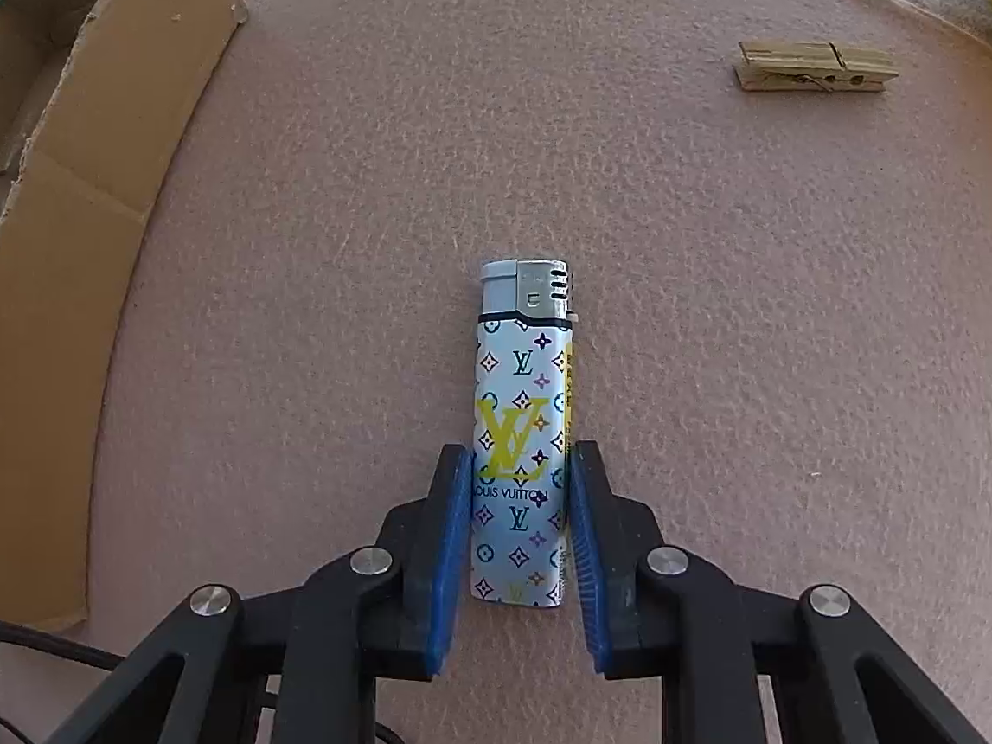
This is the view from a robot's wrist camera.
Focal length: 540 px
### Suppose a gust pushed the white lighter rightward in the camera's view. Would that bring it nearer to the wooden clothespin side to side?
yes

### Which side of the wooden clothespin needs a block so the white lighter can't slide sideways into it, left or right, from the camera's view?
left

### Counting pixel rows from the top of the image, which of the white lighter or the wooden clothespin has the lower row index?
the wooden clothespin

### Which way does the box seen at (x=84, y=206) travel if it's shoved outward, away from the photo's middle, left or right?
left

